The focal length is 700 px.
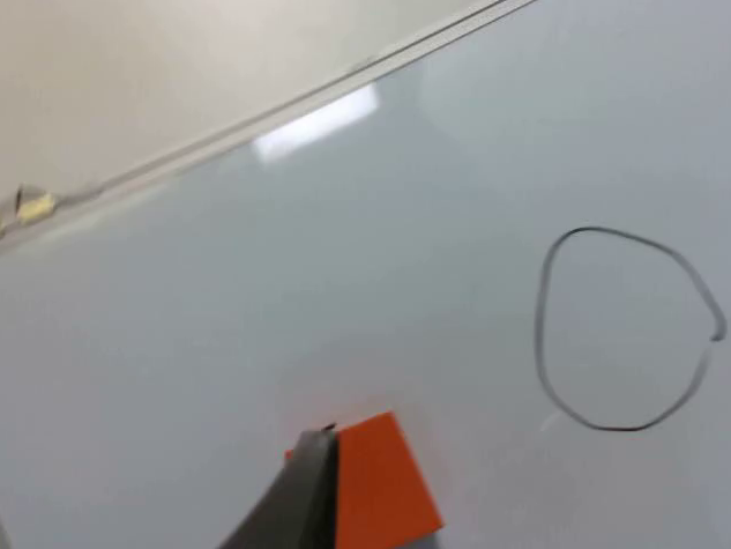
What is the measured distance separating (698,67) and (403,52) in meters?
0.180

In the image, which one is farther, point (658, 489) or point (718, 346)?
point (718, 346)

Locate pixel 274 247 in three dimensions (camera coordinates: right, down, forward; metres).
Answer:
(-0.051, -0.015, 0.393)

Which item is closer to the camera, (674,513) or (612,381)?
(674,513)

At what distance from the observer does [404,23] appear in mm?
465

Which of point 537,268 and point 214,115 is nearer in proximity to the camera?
point 537,268

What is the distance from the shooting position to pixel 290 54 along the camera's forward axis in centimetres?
45.7

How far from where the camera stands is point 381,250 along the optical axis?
0.389 m

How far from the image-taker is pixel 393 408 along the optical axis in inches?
13.81

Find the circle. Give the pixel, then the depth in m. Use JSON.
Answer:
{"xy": [628, 333], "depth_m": 0.363}

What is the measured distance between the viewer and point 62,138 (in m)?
0.434

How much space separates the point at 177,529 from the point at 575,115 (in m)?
0.317

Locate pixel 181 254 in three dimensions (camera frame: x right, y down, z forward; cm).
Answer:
(-10.2, -1.1, 39.3)

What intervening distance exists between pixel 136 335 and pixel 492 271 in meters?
0.193

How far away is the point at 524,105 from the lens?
429 mm

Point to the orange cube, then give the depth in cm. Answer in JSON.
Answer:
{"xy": [374, 482], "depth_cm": 30.4}

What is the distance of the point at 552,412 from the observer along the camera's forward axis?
348mm

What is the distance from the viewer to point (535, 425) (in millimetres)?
345

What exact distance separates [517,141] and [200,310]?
207 millimetres
